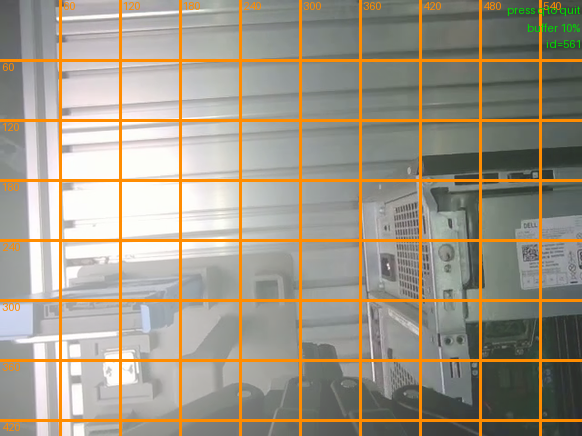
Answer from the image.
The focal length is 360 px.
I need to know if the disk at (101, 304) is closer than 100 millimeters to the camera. No.
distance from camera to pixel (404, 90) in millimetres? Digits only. 385
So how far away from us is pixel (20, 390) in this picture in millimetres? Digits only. 1182
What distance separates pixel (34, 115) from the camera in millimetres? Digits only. 372
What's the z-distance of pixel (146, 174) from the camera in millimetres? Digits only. 375
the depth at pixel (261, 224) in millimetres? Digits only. 375
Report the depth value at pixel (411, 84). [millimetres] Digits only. 386
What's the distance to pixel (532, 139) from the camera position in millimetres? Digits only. 385
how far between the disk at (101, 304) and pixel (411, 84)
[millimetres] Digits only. 358
